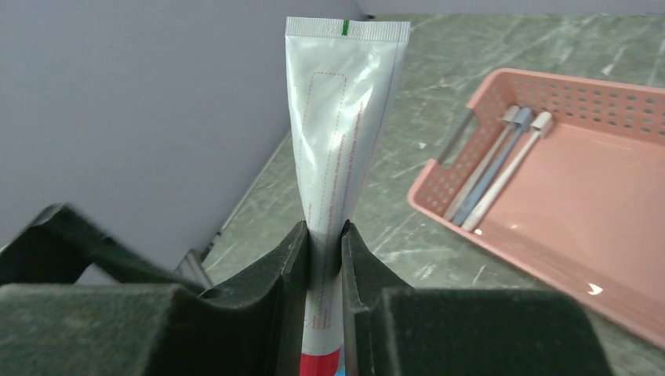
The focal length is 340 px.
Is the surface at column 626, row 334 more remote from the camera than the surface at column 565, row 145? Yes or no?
No
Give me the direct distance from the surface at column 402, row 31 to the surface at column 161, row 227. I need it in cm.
Best guess: 75.0 centimeters.
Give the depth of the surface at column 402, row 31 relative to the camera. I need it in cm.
It's 12.5 centimeters away.
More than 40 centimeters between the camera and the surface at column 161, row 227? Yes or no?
Yes
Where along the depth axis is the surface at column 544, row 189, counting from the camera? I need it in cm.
It's roughly 40.8 centimeters from the lens.
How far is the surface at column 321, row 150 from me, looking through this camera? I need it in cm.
That's 13.4 centimeters.
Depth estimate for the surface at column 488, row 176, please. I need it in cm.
45.0 centimeters or so.
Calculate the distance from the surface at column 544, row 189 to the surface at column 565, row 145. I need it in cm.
Just about 6.4 centimeters.
